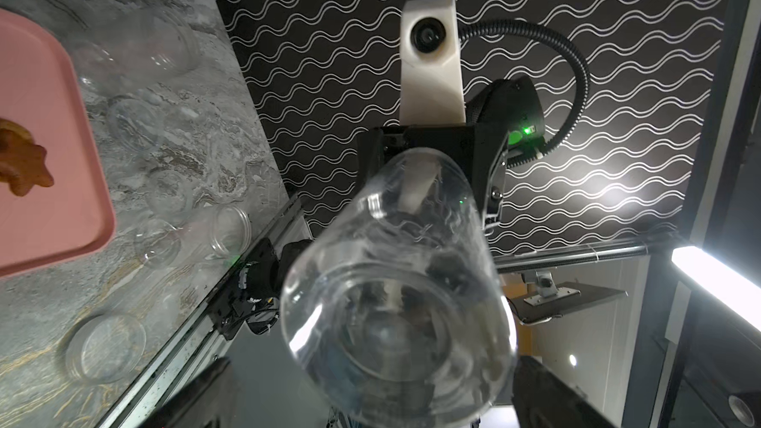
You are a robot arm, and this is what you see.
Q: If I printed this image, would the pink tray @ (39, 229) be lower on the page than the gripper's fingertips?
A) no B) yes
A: A) no
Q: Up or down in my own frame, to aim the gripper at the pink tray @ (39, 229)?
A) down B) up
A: A) down
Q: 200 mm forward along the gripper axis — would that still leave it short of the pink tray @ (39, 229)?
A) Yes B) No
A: B) No
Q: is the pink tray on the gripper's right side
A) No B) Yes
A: A) No
